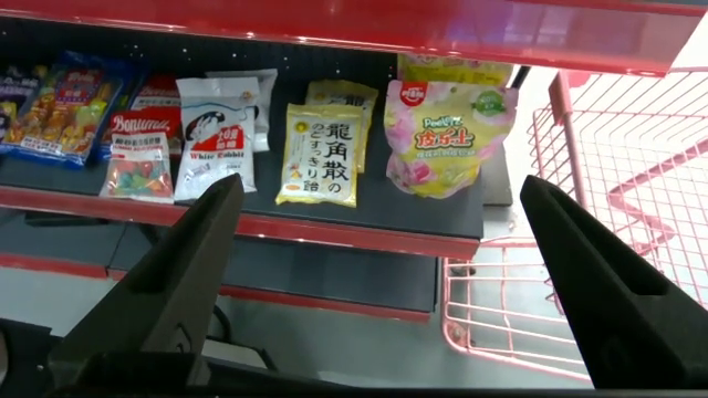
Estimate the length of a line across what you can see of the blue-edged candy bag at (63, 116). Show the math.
Real size ≈ 22.6 cm
Endpoints: (39, 160), (98, 56)
Size in pixels = √((98 - 39)² + (160 - 56)²) = 120 px
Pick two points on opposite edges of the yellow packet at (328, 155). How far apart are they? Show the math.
Real size ≈ 11.9 cm
Endpoints: (285, 152), (355, 157)
Size in pixels = √((355 - 285)² + (157 - 152)²) = 70 px
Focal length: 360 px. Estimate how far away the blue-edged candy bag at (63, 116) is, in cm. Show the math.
Depth = focal length · real size / size in pixels = 360 · 22.6 / 120 = 67.8 cm
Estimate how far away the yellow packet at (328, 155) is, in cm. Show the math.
Depth = focal length · real size / size in pixels = 360 · 11.9 / 70 = 61.2 cm
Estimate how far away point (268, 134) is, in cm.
64.9
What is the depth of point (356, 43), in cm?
22.4
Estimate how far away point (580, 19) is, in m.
0.209
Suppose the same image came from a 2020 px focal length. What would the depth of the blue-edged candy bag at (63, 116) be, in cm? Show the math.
Depth = focal length · real size / size in pixels = 2020 · 22.6 / 120 = 380.4 cm
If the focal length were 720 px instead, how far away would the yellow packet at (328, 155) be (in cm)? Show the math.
Depth = focal length · real size / size in pixels = 720 · 11.9 / 70 = 122.4 cm
